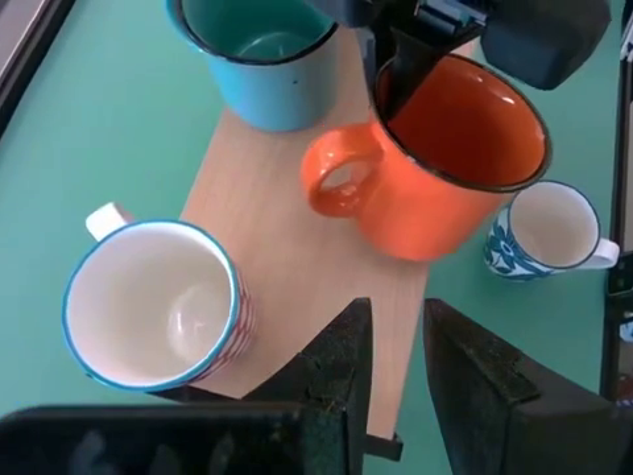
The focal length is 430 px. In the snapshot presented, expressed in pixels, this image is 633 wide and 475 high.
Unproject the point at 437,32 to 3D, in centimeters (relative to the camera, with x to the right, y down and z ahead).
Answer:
(6.0, -10.2, 20.8)

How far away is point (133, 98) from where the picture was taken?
0.544 m

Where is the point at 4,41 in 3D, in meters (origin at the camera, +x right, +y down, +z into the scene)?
(-0.388, -0.245, 0.576)

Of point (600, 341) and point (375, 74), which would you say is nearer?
point (375, 74)

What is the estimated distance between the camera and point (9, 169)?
1.713 ft

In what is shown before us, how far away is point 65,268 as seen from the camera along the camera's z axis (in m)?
0.485

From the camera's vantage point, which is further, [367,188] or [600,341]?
[600,341]

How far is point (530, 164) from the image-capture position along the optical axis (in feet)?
0.712

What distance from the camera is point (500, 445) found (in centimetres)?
5.8

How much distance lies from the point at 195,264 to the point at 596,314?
16.54 inches

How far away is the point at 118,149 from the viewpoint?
1.718ft

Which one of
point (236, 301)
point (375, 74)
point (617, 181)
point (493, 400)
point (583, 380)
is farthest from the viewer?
point (617, 181)

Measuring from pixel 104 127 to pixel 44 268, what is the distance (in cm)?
17.6

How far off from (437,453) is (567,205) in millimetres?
270

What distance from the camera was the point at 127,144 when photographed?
52.5 centimetres

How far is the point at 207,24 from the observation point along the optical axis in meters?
0.313

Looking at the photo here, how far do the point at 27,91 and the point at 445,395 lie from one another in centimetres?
63.6

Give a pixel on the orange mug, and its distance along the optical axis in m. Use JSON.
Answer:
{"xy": [454, 151], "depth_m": 0.267}
